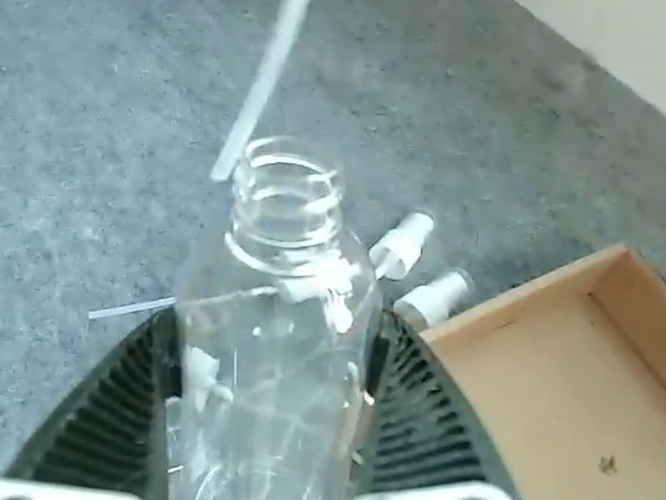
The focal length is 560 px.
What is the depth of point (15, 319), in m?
0.261
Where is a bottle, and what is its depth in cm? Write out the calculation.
Location: (279, 305)
Edge pixels: (180, 326), (376, 326)
Span in the image = 376 − 180 = 196 px
Actual span ≈ 4.4 cm
Distance = focal length × actual span / span in the image = 560 × 4.4 / 196 = 12.6 cm
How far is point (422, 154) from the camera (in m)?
0.355
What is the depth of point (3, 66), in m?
0.348
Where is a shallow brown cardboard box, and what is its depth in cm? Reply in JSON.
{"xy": [562, 362], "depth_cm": 28.6}
